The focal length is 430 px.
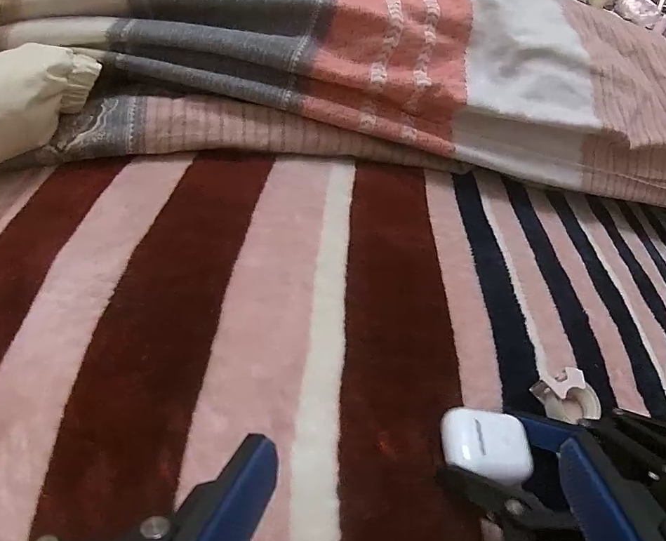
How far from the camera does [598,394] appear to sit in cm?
26.3

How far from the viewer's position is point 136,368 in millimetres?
217

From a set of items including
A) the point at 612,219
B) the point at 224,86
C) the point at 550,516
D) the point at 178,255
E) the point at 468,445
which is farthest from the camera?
the point at 612,219

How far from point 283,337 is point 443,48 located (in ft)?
1.11

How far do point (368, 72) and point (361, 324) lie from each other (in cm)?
24.8

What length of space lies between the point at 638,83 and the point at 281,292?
52.1 cm

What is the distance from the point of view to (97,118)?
33.5 centimetres

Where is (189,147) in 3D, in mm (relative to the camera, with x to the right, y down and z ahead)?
(-134, -114, 370)

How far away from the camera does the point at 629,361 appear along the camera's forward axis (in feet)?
0.97

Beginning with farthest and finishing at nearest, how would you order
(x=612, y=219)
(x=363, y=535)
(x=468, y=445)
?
(x=612, y=219)
(x=468, y=445)
(x=363, y=535)

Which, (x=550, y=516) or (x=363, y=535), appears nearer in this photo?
(x=550, y=516)

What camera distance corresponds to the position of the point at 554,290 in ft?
1.13

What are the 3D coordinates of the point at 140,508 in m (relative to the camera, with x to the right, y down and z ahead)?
(-0.096, 0.104, 0.164)

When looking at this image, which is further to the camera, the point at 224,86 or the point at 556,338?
the point at 224,86

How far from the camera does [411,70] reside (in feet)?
1.28

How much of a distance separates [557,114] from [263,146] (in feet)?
1.01

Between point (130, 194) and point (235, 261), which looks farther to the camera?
point (130, 194)

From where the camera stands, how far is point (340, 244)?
327 mm

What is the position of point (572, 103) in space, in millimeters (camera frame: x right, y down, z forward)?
(256, -197, 404)

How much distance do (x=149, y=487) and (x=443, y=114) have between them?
1.296ft

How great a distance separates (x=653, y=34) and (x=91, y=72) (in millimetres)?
753

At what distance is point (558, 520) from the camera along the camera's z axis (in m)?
0.13

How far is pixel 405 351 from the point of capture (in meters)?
0.26
